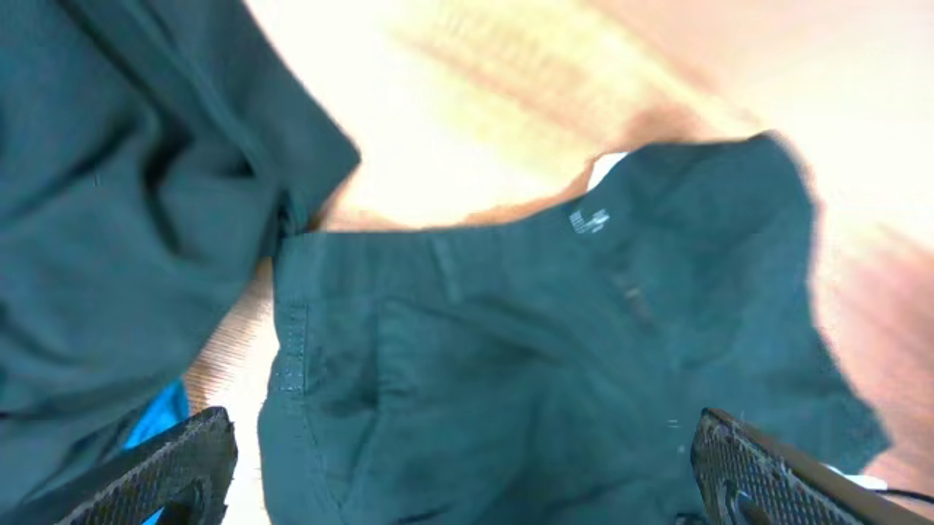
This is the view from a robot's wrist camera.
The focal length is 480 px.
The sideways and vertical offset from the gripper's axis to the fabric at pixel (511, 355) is 0.032 metres to the right and 0.136 metres down.
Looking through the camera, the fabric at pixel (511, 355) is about 0.340 metres away.
